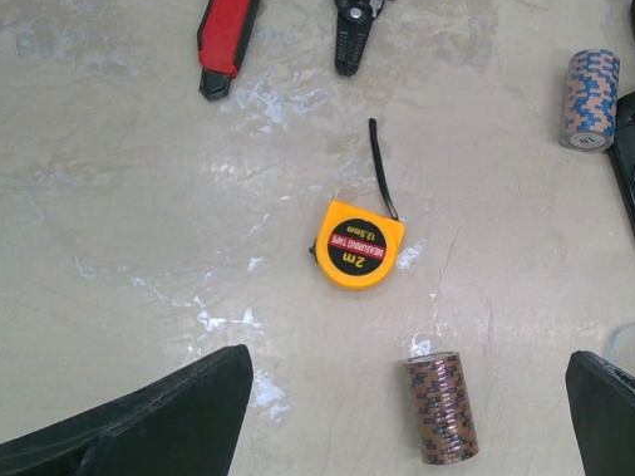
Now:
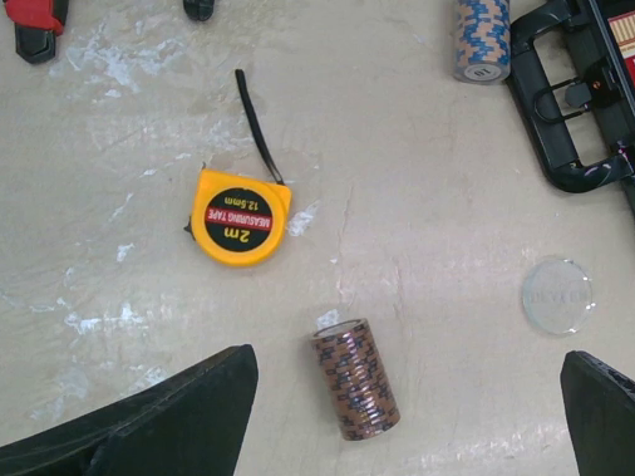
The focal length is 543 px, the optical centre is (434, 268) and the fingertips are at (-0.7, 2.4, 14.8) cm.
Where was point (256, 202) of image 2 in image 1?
[374, 234]
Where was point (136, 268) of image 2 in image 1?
[262, 279]
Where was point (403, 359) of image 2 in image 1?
[485, 397]
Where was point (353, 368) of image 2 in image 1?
[441, 396]
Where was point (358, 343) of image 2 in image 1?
[449, 372]
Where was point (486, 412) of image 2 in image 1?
[559, 461]
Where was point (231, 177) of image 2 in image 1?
[355, 209]
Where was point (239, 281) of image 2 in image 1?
[347, 303]
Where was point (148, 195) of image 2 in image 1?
[282, 217]
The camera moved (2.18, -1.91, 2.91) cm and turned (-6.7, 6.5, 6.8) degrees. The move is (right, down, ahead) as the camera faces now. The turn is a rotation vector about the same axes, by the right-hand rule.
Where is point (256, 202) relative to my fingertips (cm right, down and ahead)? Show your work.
Match in image 1: (374, 234)
Lens distortion: small
Corrected for the turn = (374, 234) rotated by (6.7, -6.5, -6.8) degrees = (302, 180)
Parallax in x = 302 - 256 = 46 px
Pixels from centre = 302 - 434 = -132 px
Depth = (focal length * move right - pixels from centre * move ahead) / parallax = (543 * 2.18 - (-132) * 2.91) / 46 = (1183.74 - (-384.12)) / 46 = 1567.86 / 46 = 34.1 cm
Right of the camera = (x - centre x) * depth / focal length = (256 - 434) * 34.1 / 543 = -11.2 cm
Down from the camera = (y - centre y) * depth / focal length = (202 - 268) * 34.1 / 543 = -4.1 cm
Offset = (right, down, depth) - fingertips = (-11.2, -4.1, 34.1) - (-0.7, 2.4, 14.8) = (-10.5, -6.5, 19.3) cm
Between the fingers? no
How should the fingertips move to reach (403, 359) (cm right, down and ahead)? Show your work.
Match in image 1: (485, 397)
Lens distortion: small
Corrected for the turn = (485, 397) rotated by (6.7, -6.5, -6.8) degrees = (434, 328)
Parallax in x = 434 - 403 = 31 px
Pixels from centre = 434 - 434 = 0 px
Depth = (focal length * move right - pixels from centre * move ahead) / parallax = (543 * 2.18 - 0 * 2.91) / 31 = (1183.74 - 0) / 31 = 1183.74 / 31 = 38.2 cm
Right of the camera = (x - centre x) * depth / focal length = (403 - 434) * 38.2 / 543 = -2.2 cm
Down from the camera = (y - centre y) * depth / focal length = (359 - 268) * 38.2 / 543 = 6.4 cm
Offset = (right, down, depth) - fingertips = (-2.2, 6.4, 38.2) - (-0.7, 2.4, 14.8) = (-1.5, 4.0, 23.4) cm
Between the fingers? no
